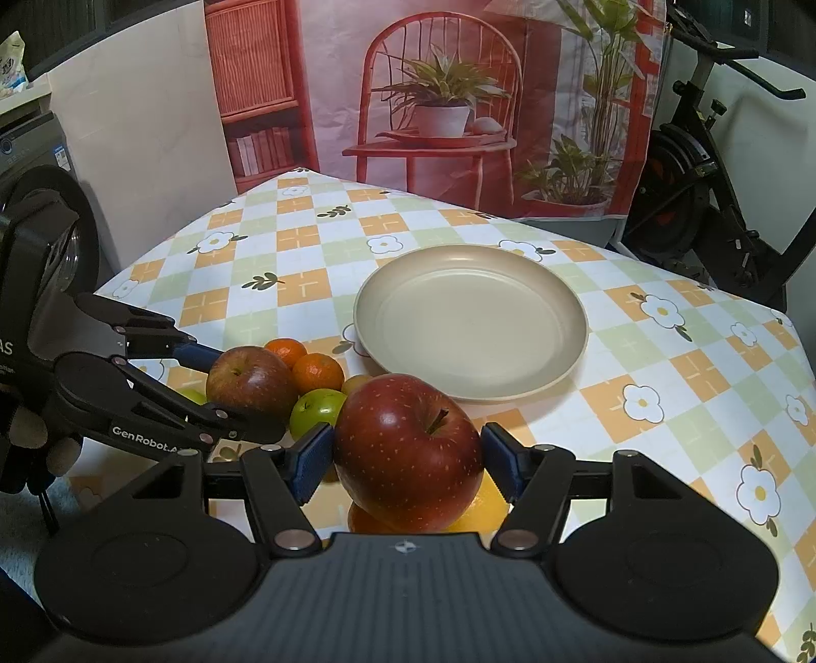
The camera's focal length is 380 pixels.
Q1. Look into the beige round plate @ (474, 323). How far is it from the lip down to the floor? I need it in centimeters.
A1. 2.0

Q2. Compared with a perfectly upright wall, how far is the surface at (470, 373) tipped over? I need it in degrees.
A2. 90

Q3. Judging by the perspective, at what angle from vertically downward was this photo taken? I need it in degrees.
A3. 47

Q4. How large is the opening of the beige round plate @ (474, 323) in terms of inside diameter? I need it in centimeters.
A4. 17.8

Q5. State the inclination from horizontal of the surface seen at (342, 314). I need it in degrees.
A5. 0

